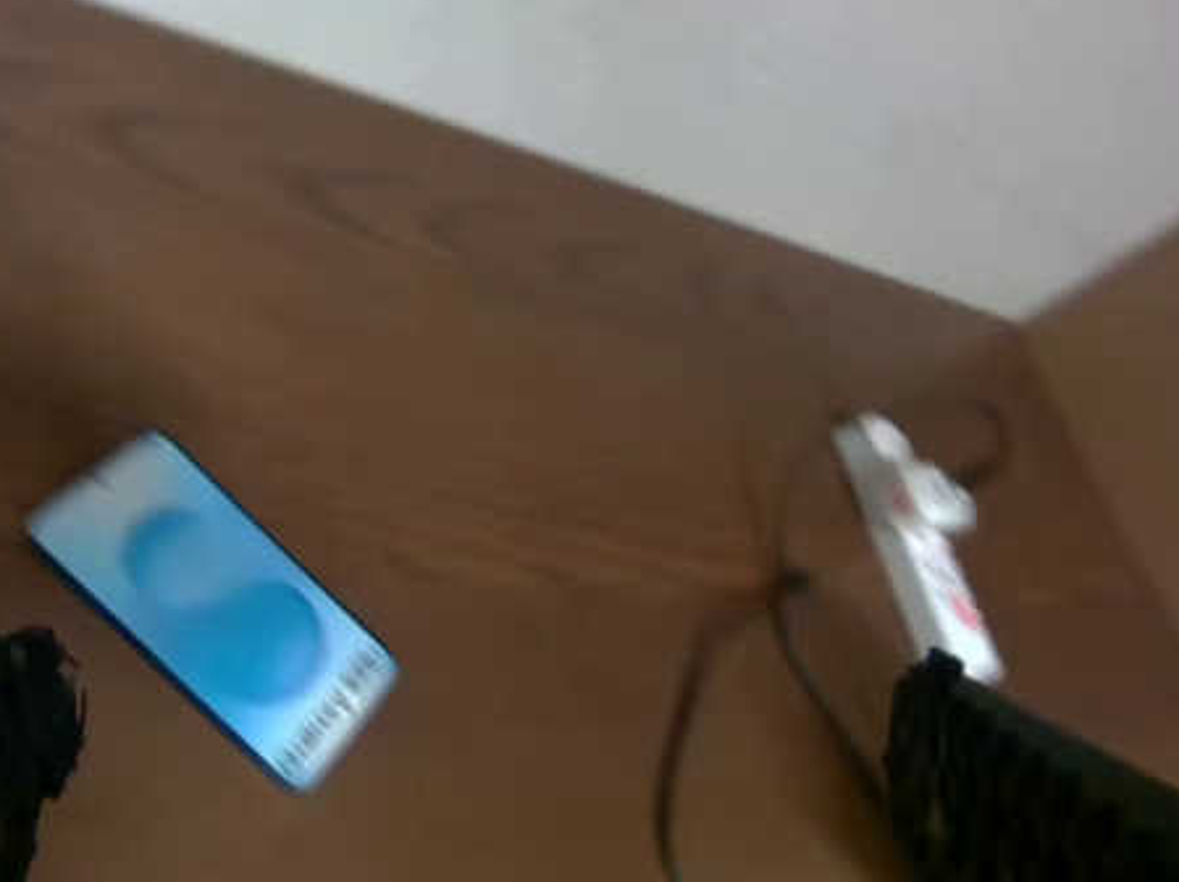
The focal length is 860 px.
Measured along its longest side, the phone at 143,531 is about 0.161 m.
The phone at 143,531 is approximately 0.074 m in width.
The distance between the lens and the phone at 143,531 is 0.365 m.
